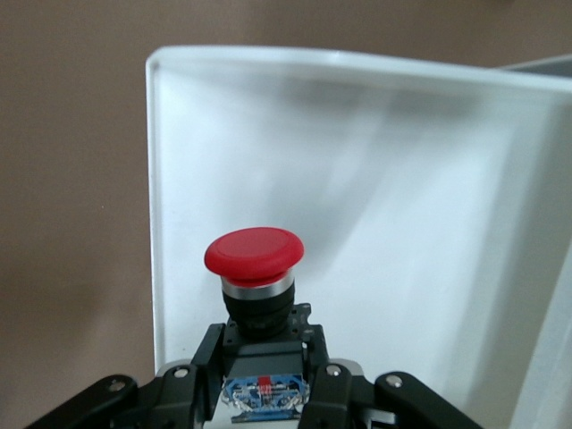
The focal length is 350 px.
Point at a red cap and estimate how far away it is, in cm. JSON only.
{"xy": [253, 256], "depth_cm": 13.0}
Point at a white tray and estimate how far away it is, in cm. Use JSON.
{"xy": [417, 174], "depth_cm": 20.7}
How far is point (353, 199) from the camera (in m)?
0.212
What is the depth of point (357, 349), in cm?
25.3
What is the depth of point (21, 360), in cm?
37.3
